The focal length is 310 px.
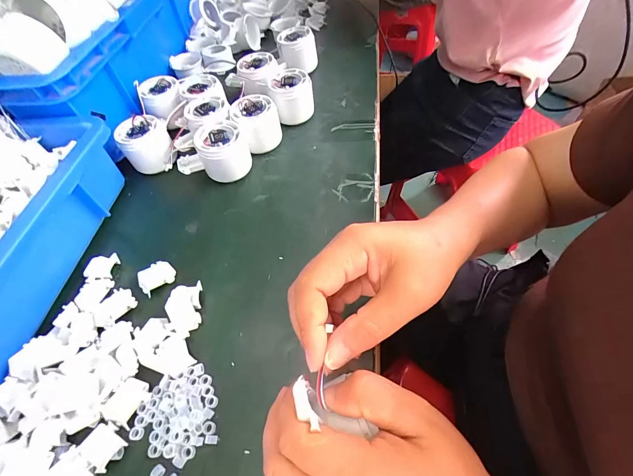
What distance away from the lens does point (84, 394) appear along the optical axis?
9.39 inches

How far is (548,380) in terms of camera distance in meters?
0.29

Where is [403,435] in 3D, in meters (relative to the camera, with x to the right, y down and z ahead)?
(0.045, 0.101, 0.158)

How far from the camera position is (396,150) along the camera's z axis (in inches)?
29.12

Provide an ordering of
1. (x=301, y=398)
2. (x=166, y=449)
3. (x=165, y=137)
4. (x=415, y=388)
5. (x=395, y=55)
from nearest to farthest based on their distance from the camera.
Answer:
(x=301, y=398) < (x=166, y=449) < (x=415, y=388) < (x=165, y=137) < (x=395, y=55)

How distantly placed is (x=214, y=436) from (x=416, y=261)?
195 mm

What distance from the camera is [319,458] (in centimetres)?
15.1

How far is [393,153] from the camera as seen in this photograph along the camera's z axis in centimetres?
74.5

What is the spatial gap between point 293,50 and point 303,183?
0.22m

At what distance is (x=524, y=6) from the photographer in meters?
0.51

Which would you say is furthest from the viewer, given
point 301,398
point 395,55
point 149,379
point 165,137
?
point 395,55

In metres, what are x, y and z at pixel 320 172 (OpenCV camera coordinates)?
(0.005, -0.079, 0.374)

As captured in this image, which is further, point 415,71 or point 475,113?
point 415,71

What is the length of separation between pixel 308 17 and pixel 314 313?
614 mm

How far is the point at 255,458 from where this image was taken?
0.22 m

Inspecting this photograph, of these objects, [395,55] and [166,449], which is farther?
[395,55]

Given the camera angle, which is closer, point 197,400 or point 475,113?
point 197,400

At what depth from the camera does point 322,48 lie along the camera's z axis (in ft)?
1.72

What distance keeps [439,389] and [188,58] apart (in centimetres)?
60.2

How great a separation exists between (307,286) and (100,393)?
0.20 meters

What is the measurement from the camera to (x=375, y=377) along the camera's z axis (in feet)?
0.56

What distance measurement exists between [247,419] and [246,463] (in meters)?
0.03

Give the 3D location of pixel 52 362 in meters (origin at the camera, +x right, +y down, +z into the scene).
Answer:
(-0.218, 0.103, 0.255)
